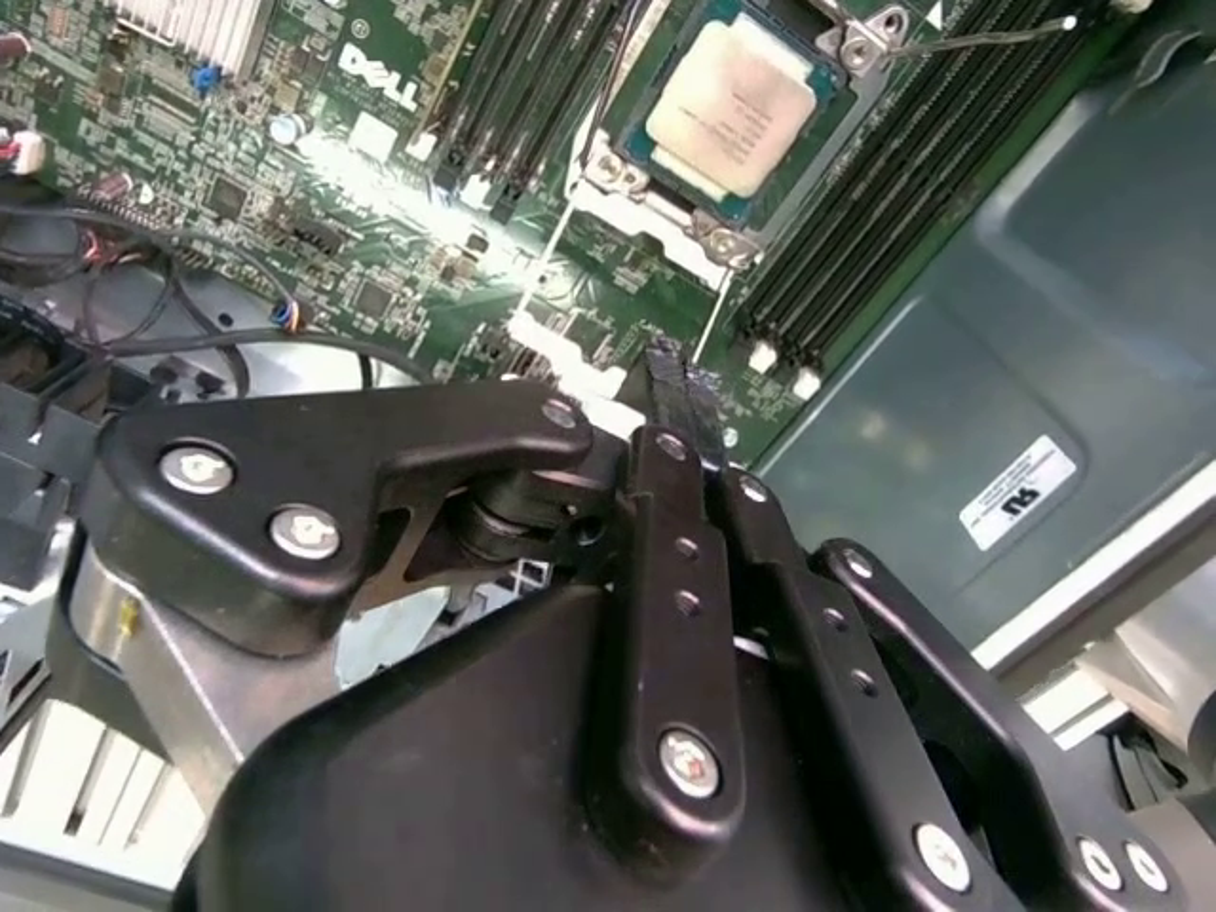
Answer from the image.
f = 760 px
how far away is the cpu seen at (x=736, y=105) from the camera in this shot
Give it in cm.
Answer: I'd say 23.4 cm.
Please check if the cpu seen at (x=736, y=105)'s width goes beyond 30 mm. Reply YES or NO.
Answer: YES
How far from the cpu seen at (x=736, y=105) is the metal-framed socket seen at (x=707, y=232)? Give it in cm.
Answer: Best guess: 4.2 cm.
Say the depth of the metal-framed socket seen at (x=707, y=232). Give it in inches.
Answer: It's roughly 10.2 in from the lens.
